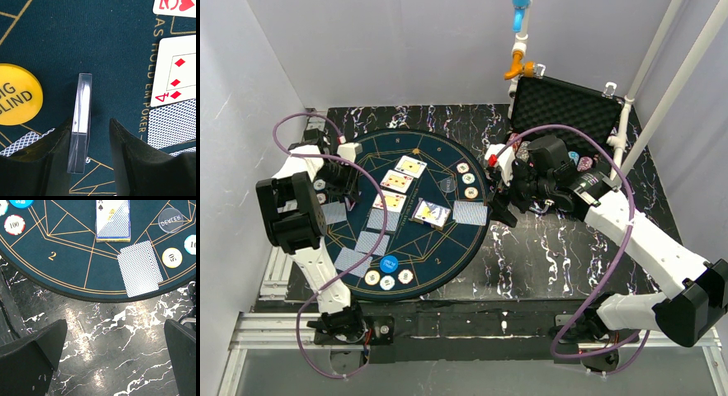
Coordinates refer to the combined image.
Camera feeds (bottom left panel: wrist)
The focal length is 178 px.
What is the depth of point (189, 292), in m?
0.358
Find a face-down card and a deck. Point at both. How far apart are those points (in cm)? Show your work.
Face-down card: at (138, 268), depth: about 35.1 cm
Deck: at (113, 220), depth: about 33.2 cm
Difference in the image plane: about 10.1 cm
Depth difference = 35.1 - 33.2 = 1.9 cm
Total distance = sqrt(difference in the image plane^2 + depth difference^2) = sqrt(10.1^2 + 1.9^2) = 10.3 cm
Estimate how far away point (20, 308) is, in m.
0.350
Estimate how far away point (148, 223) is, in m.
0.354
